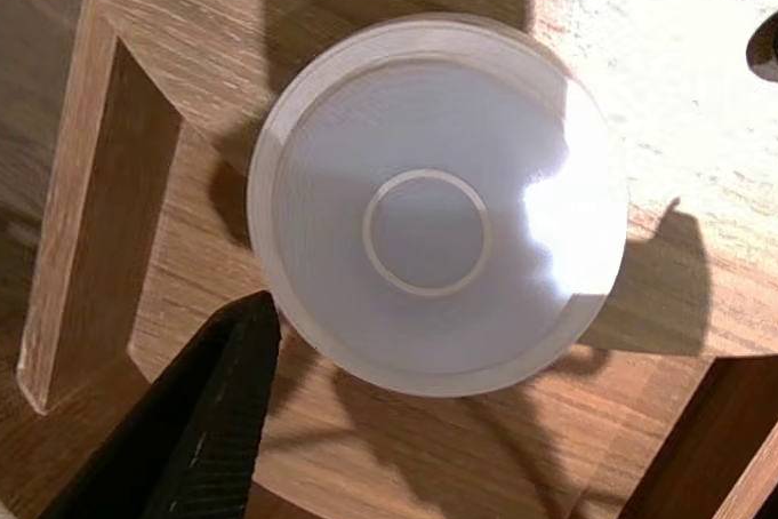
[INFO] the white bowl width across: 0.074 m
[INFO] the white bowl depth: 0.145 m
